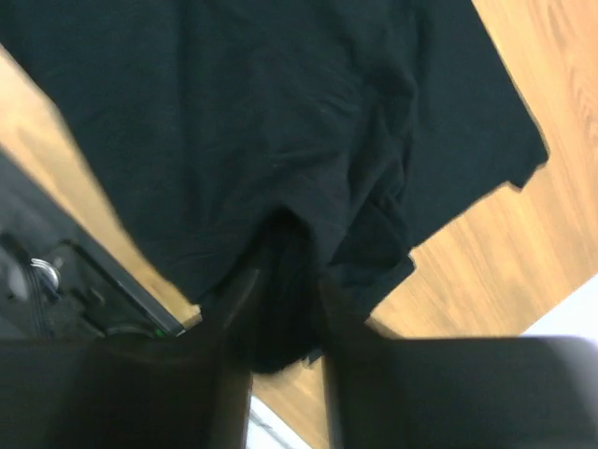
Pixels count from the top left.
Camera-to-point column 22, row 288 range?
=> 26.7 cm
depth from camera for point column 484, row 194
=> 33.2 cm
Next: depth of point column 580, row 217 minus depth of point column 408, row 152.
=> 7.1 cm
